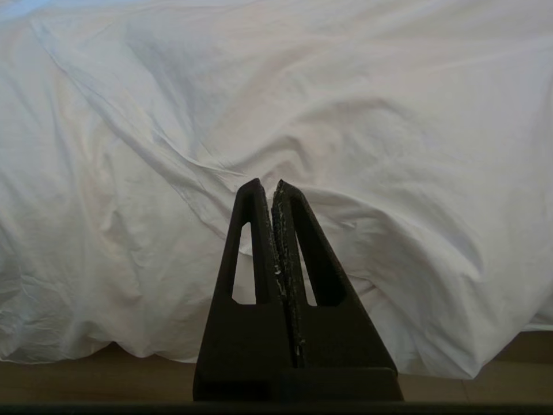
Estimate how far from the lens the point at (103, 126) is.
Approx. 0.416 m.
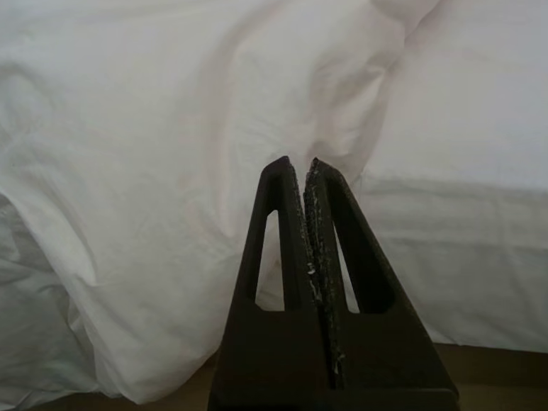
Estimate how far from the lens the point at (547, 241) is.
Approx. 0.407 m.
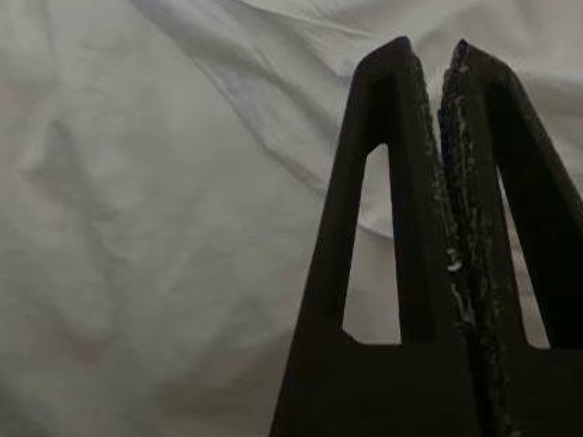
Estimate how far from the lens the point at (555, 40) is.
Approx. 0.346 m.
